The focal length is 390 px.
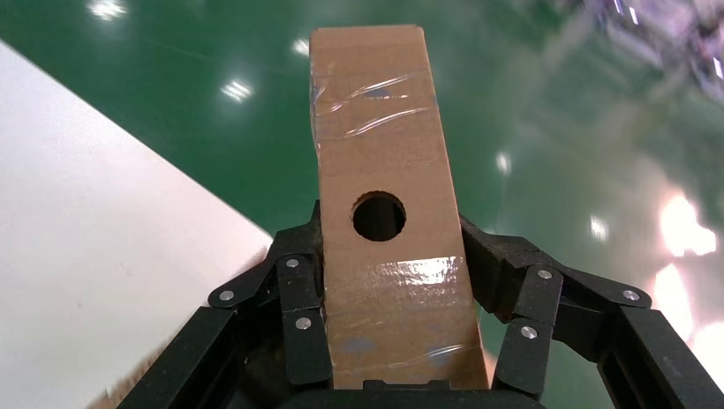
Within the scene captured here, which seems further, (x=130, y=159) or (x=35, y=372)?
(x=130, y=159)

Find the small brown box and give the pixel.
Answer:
[382,206]

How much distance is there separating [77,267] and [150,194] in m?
0.149

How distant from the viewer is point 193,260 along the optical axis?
1.940 ft

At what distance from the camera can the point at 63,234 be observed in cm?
55.2

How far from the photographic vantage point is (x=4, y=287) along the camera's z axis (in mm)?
494

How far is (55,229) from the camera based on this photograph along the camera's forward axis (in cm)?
55.2

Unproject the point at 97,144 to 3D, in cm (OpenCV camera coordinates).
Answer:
(-44.4, -10.1, 64.2)

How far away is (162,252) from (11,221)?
20.1cm

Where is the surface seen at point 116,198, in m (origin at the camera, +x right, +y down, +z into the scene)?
(-0.390, -0.009, 0.605)

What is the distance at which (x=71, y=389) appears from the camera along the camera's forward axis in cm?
46.4

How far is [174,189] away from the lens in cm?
64.4

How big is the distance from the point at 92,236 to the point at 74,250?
0.029m

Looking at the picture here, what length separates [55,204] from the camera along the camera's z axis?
57.0cm

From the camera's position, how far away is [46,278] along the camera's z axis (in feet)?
1.689

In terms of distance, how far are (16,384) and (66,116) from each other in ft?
1.395
